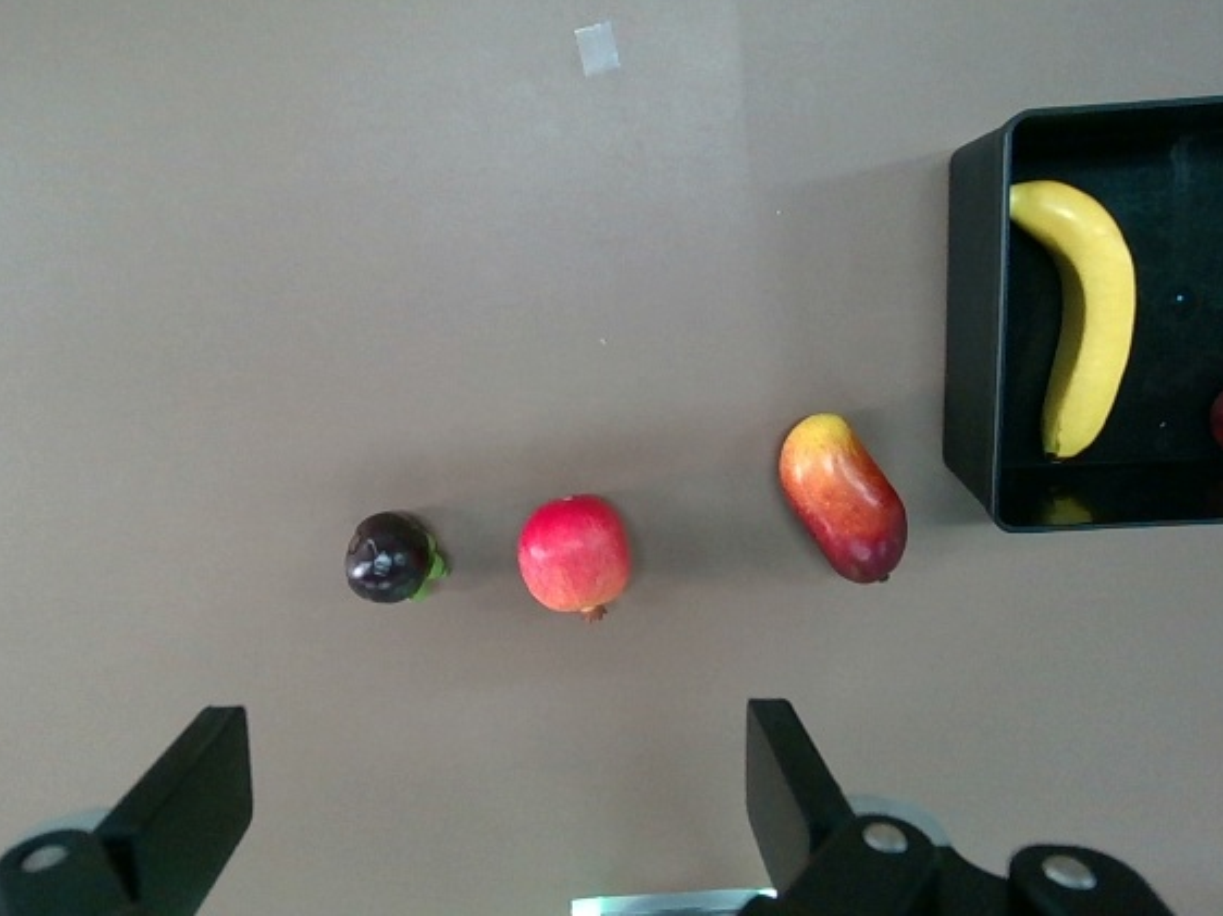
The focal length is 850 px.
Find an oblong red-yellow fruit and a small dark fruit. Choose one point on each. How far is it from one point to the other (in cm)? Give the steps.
Oblong red-yellow fruit: at (843, 497), depth ~ 54.3 cm
Small dark fruit: at (388, 558), depth ~ 57.5 cm
Gap in the image plane ~ 30.3 cm
Depth gap = 57.5 - 54.3 = 3.2 cm
Total distance = sqrt(gap in the image plane**2 + depth gap**2) = sqrt(30.3**2 + 3.2**2) = 30.5 cm
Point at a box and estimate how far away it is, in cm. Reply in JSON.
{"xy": [971, 327], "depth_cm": 52.7}
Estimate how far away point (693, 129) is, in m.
0.557
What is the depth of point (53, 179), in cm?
58.9
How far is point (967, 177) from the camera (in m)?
0.524
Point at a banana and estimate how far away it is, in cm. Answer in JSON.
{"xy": [1084, 307], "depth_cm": 53.5}
